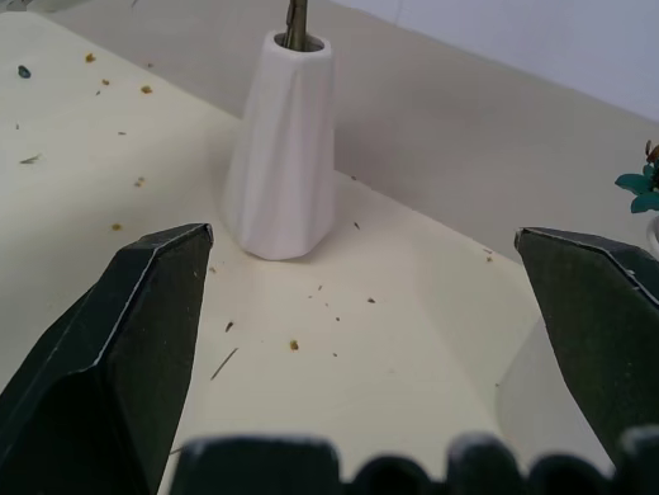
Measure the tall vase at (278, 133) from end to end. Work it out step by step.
True size: about 14.9 cm
Endpoints: (278, 33), (278, 259)
Size in the image = 259 - 33 = 226 px
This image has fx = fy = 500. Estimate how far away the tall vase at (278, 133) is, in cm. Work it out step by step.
Distance from the camera = focal length * true size / size in the image = 500 * 14.9 / 226 = 33.0 cm
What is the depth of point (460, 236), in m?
0.415
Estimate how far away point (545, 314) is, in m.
0.094
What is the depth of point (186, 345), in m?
0.087
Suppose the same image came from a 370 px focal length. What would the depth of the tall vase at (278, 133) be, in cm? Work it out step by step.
Distance from the camera = focal length * true size / size in the image = 370 * 14.9 / 226 = 24.4 cm
